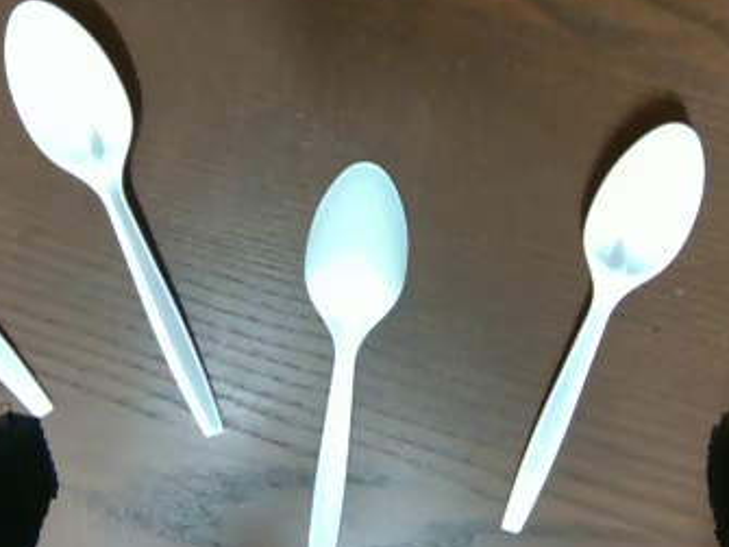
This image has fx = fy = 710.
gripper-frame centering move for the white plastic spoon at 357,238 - left 0.4 centimeters, then down 5.3 centimeters
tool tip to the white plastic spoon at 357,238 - 16.5 centimeters
